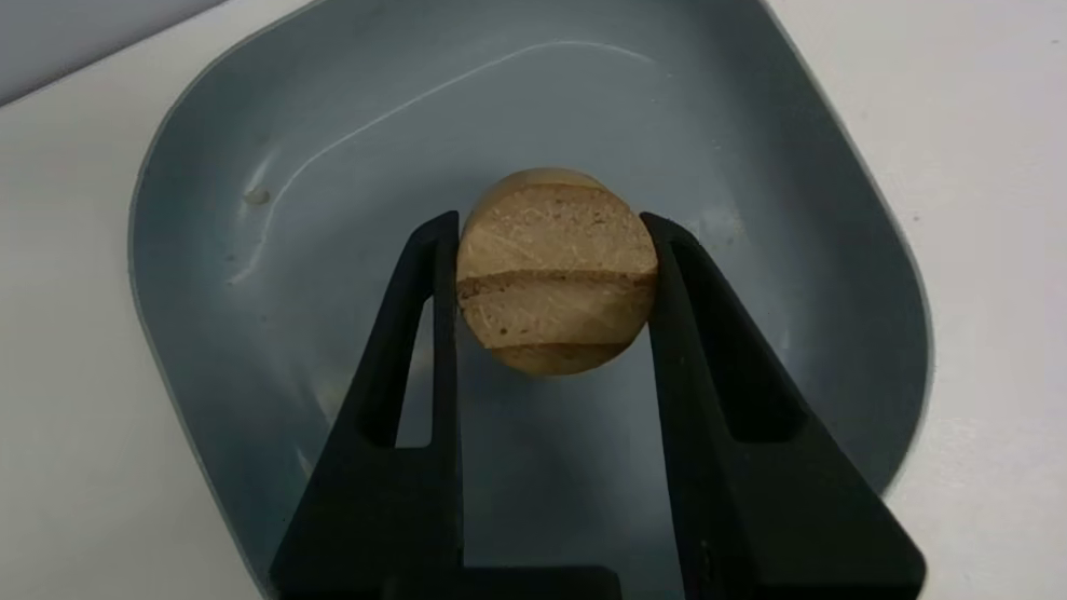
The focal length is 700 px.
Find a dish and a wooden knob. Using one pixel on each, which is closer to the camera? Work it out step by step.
Dish: pixel (233, 189), depth ≈ 15.3 cm
Wooden knob: pixel (557, 269), depth ≈ 10.6 cm
Depths: 10.6 < 15.3
Closer to the camera: wooden knob
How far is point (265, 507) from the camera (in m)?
0.14
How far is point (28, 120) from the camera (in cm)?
17.1
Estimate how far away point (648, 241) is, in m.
0.10
